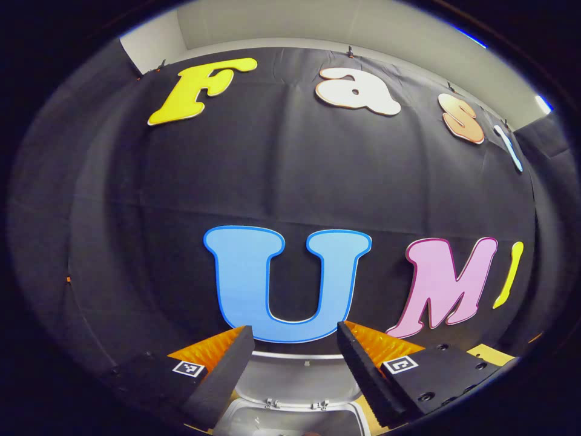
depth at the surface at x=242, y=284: 38.4cm
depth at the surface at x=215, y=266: 38.7cm
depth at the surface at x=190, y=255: 39.7cm
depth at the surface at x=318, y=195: 39.3cm
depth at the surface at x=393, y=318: 36.7cm
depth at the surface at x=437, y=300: 35.2cm
